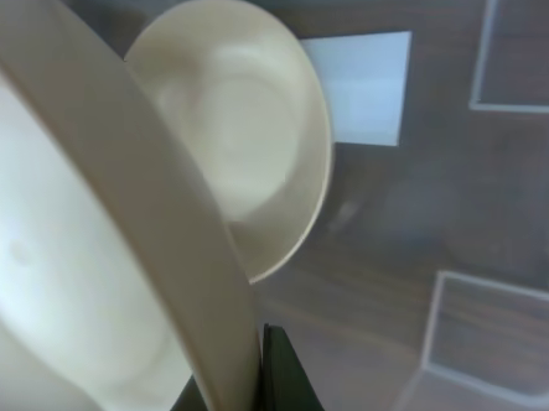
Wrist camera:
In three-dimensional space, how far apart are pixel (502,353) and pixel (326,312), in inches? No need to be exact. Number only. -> 4
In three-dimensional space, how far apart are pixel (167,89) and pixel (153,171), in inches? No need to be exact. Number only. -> 11
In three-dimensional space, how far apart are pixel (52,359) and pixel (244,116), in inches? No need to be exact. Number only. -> 9
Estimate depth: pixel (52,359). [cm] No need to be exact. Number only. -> 13
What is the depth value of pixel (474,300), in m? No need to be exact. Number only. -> 0.26
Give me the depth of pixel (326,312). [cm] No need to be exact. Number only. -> 31
